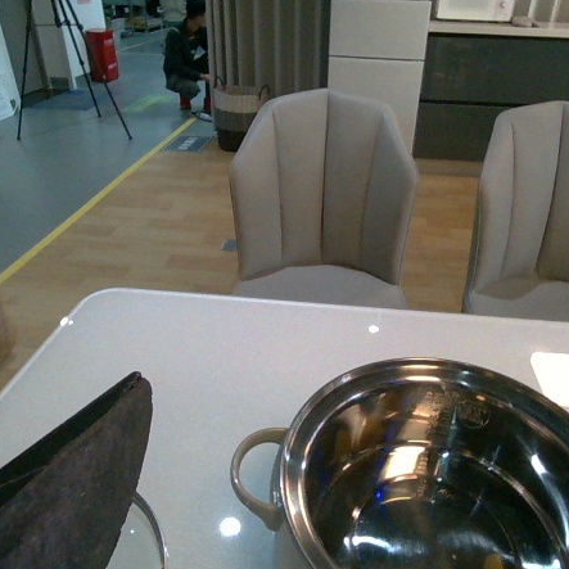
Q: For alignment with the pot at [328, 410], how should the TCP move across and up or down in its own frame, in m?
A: Right 0.004 metres and down 0.221 metres.
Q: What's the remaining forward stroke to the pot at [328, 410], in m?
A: About 0.229 metres.
